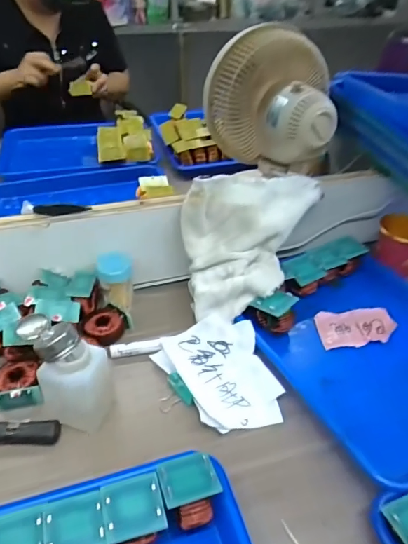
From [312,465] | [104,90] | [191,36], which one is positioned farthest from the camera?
[191,36]

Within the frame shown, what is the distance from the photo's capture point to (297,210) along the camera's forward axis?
0.581 metres

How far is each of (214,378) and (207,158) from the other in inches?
22.98

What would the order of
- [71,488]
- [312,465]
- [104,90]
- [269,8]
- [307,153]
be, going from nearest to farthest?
[71,488]
[312,465]
[307,153]
[104,90]
[269,8]

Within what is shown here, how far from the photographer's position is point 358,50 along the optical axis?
1.655 m

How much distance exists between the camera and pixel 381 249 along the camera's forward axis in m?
0.663

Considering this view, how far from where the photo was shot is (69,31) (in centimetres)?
119.3

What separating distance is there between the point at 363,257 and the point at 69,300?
1.463ft

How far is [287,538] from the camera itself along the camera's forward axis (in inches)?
14.77

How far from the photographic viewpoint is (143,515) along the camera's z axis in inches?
13.31

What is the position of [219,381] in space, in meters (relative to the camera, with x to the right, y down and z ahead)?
(0.017, 0.125, 0.490)

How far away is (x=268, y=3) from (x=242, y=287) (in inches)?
87.86

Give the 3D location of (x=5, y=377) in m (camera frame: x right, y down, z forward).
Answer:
(-0.220, 0.117, 0.476)

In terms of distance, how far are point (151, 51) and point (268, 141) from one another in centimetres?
169.7

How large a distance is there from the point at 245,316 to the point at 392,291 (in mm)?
229

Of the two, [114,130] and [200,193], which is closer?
[200,193]

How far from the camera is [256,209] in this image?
0.561 metres

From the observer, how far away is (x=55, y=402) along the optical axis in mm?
430

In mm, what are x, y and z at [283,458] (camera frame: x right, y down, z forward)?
(81, 191, 439)

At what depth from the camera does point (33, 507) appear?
340 mm

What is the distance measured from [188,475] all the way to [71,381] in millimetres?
143

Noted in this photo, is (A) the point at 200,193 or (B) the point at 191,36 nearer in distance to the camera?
(A) the point at 200,193

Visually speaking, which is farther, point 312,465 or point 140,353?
point 140,353
